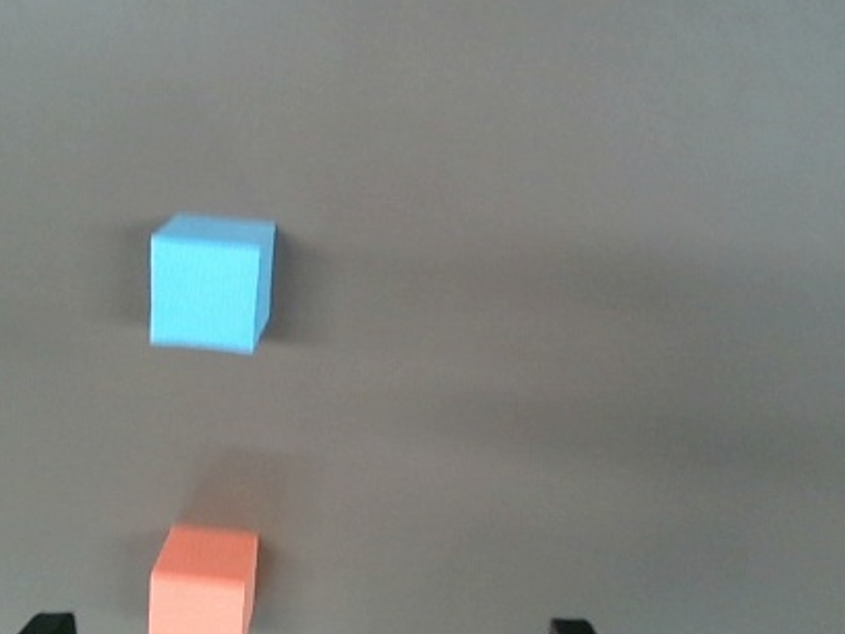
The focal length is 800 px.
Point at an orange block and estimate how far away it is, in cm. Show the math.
Pixel: (199, 589)
Opposite edges: (149, 590), (254, 600)
Span in the image = √((254 - 149)² + (600 - 590)²) = 105 px
True span ≈ 6.7 cm
Distance from the camera = focal length × true span / span in the image = 800 × 6.7 / 105 = 51.0 cm
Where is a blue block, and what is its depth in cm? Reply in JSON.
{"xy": [210, 264], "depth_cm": 42.7}
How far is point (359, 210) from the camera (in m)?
0.483
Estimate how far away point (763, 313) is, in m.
0.503
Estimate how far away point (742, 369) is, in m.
0.516
